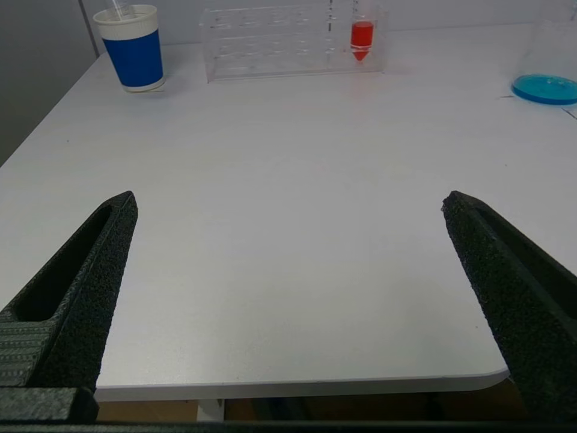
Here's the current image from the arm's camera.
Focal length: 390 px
Q1. How far apart are the red tube at (361, 37) and the counter at (268, 180) in real space, point to point (cm)? Number only.
A1. 27.4

Q2. What's the depth of the counter at (268, 180) in this frame (cm)? Number only.
A2. 35.2

Q3. How far from the camera would you say the red tube at (361, 37) is (cm)? Number only.
A3. 50.5

Q4. If I'm looking through this camera, how far away is the spot at (327, 308) (cm)? Number only.
A4. 24.9

Q5. Does the spot at (573, 348) or the spot at (21, 21) sit farther from the camera?
A5. spot at (21, 21)

Q6. Looking at this photo, is the spot at (143, 391) farther from the camera than the spot at (24, 278)?
A6. no

Q7. distance from camera to the spot at (448, 49) (cm)? Number only.
A7. 58.8

